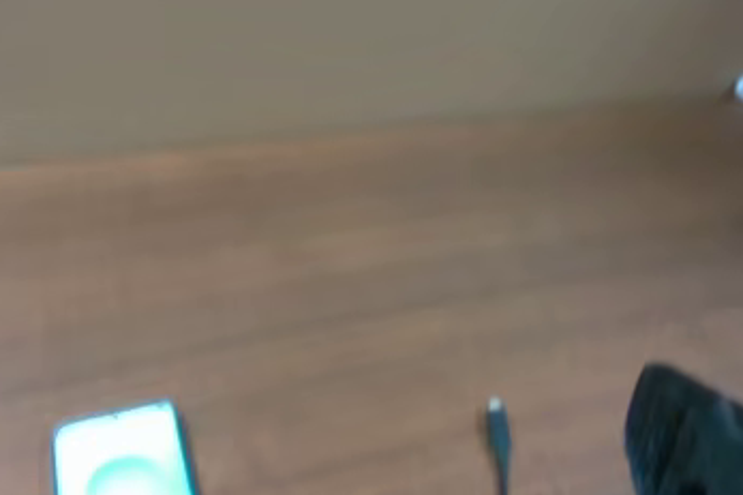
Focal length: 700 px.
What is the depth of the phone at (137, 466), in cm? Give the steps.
Physical span: about 7.2 cm
Endpoints: (54, 466), (189, 466)
Span in the image = 189 - 54 = 135 px
Distance from the camera = focal length * physical span / span in the image = 700 * 7.2 / 135 = 37.3 cm
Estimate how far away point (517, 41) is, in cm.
68.8
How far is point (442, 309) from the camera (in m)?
0.50
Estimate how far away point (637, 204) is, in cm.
62.5
